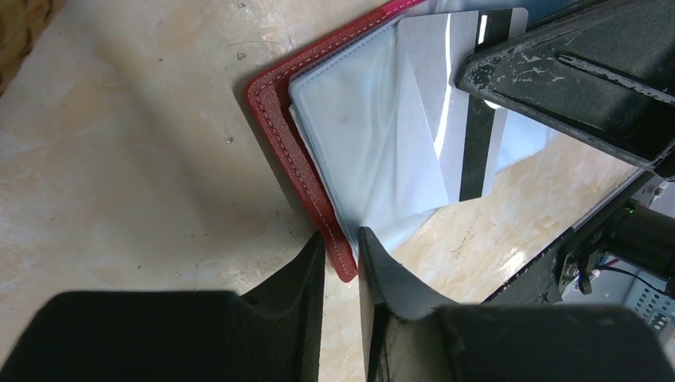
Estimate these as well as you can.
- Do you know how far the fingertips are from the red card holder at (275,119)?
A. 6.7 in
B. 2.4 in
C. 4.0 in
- B.
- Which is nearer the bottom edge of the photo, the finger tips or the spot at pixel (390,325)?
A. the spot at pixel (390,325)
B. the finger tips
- A.
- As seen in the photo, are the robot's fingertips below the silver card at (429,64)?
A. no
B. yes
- B.
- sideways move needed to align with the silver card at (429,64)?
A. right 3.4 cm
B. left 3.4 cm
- A.
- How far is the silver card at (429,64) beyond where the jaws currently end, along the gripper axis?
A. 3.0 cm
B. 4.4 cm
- B.
